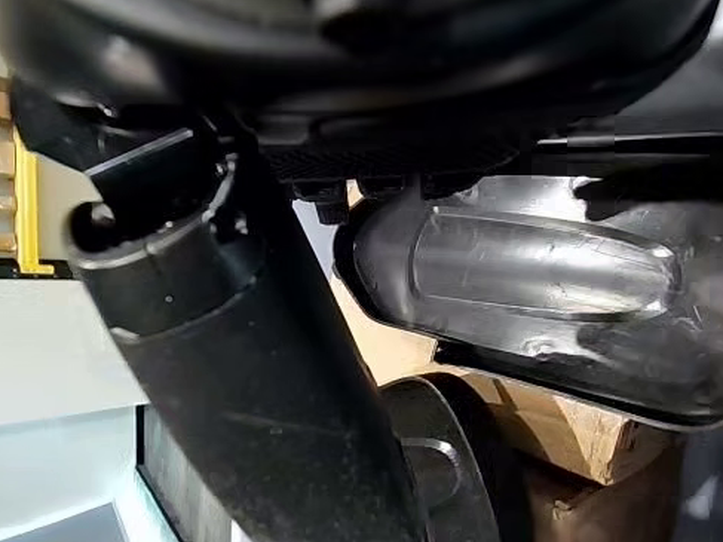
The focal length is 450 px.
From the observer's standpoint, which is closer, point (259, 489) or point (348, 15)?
point (348, 15)

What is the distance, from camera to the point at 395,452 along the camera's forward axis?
7.8cm

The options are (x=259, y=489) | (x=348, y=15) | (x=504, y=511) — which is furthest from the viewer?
(x=504, y=511)

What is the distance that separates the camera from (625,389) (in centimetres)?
24.0

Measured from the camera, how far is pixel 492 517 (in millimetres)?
251

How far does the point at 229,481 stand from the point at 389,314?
0.280 meters

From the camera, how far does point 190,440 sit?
6.1 cm

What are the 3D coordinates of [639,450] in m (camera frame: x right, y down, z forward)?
(0.169, 0.111, 0.282)

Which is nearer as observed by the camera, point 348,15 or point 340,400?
point 348,15

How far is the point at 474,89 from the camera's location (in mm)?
52

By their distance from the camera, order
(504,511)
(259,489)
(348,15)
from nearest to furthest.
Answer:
(348,15)
(259,489)
(504,511)

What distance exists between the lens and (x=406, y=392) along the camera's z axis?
0.294m

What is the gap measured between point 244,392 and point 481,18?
5.1 centimetres

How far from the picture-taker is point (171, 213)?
5.9 cm

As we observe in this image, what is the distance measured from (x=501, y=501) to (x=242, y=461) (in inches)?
9.48

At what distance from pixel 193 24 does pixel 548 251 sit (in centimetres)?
25.3

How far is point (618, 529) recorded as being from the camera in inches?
11.34

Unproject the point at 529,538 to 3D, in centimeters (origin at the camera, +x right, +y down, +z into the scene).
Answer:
(9.8, 15.8, 26.3)

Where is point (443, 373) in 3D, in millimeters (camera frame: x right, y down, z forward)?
(55, 70, 308)

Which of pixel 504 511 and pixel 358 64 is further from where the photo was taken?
pixel 504 511

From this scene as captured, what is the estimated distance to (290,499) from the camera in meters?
0.067

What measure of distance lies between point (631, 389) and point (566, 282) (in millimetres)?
63

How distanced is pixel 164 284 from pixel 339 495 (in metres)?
0.042
